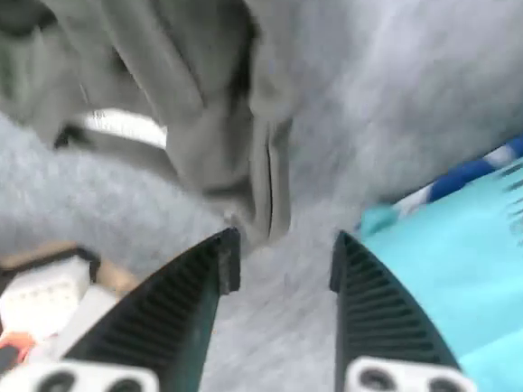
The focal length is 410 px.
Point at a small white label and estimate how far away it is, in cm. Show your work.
Position in the image: (138, 127)
Edge pixels: (87, 115), (166, 135)
Apparent size = √((166 − 87)² + (135 − 115)²) = 81 px
True size ≈ 3.9 cm
Depth = focal length × true size / apparent size = 410 × 3.9 / 81 = 19.7 cm
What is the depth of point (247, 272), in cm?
24.3
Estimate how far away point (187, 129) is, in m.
0.188
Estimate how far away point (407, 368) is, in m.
0.074
